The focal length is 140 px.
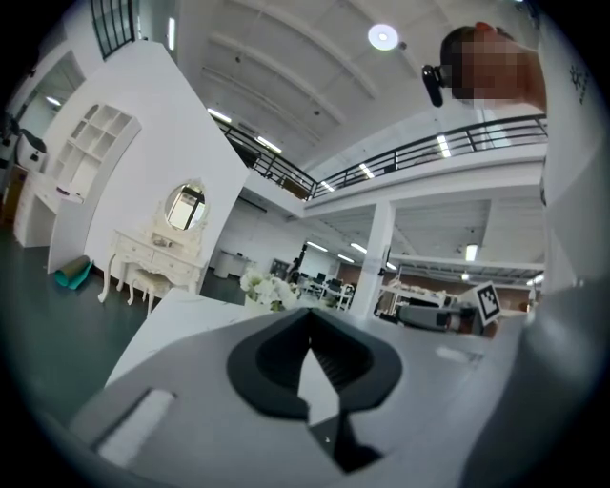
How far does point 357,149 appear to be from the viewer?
16.578 ft

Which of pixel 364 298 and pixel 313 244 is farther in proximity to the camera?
pixel 313 244

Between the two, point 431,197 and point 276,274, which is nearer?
point 431,197

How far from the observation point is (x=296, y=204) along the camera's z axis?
401.2cm

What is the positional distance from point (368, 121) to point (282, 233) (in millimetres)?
4668

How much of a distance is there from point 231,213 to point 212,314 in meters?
3.969

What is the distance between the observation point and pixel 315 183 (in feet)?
14.325

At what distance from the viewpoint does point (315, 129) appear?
488.4cm

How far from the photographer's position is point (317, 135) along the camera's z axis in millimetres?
5151

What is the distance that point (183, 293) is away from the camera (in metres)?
0.589

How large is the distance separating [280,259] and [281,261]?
0.073 meters

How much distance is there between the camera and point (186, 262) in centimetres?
109.8

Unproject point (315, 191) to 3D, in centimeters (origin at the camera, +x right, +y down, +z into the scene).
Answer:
(29.3, -159.2, 446.0)

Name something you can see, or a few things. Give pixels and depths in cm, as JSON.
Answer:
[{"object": "flowers", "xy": [265, 287], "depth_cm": 32.6}]

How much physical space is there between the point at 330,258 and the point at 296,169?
11.947ft

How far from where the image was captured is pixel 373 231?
2.029m

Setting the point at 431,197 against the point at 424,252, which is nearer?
the point at 431,197

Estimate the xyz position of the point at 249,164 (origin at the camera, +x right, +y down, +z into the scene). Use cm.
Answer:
(-151.8, -201.7, 339.3)
